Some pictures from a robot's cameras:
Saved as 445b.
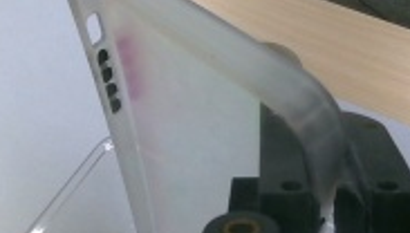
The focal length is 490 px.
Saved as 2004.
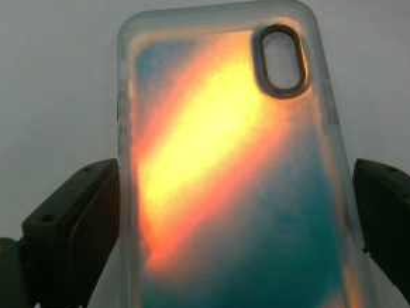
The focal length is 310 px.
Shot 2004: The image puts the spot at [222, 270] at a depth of 0.082 metres.
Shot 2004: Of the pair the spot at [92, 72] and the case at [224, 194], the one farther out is the spot at [92, 72].
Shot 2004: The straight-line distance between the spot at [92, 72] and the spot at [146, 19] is 0.032 metres.
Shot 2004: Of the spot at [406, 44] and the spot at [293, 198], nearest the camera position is the spot at [293, 198].
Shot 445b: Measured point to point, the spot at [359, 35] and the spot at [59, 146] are 0.210 metres apart.
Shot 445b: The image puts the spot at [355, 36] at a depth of 0.334 metres.
